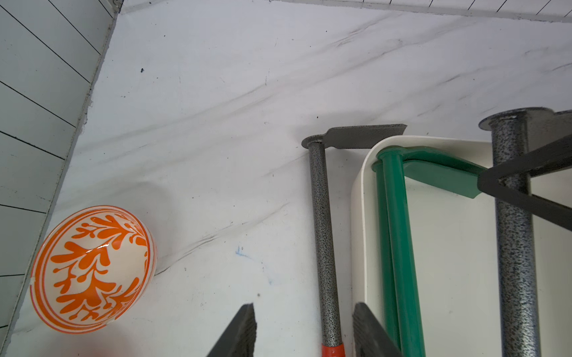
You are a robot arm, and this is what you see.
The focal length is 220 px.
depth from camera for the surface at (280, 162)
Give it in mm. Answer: roughly 319 mm
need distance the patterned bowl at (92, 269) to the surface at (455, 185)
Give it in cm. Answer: roughly 45.1 cm
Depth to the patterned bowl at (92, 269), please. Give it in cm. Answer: roughly 25.9 cm
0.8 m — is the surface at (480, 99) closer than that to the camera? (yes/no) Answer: yes
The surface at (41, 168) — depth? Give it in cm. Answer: roughly 32.3 cm
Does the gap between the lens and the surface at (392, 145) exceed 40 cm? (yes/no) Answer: no
